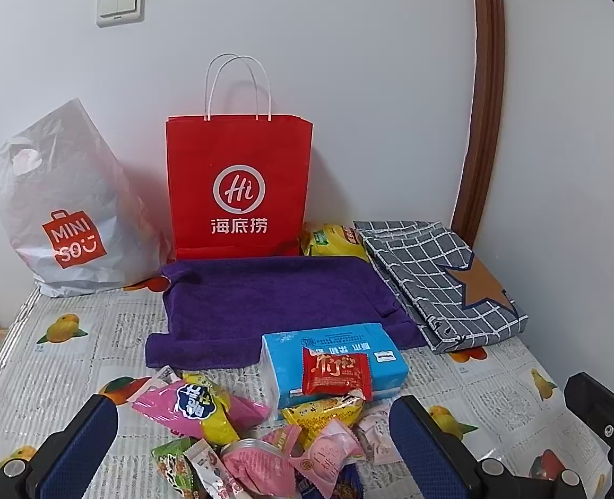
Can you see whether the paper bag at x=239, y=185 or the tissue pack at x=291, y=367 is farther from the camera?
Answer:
The paper bag.
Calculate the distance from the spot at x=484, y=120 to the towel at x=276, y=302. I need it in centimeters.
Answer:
66.7 cm.
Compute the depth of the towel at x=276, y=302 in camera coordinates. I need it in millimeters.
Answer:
506 mm.
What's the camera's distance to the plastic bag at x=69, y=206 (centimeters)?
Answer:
37.9 cm.
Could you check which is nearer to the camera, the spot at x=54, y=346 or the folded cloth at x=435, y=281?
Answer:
The spot at x=54, y=346.
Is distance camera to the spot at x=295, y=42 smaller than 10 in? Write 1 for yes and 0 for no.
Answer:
0
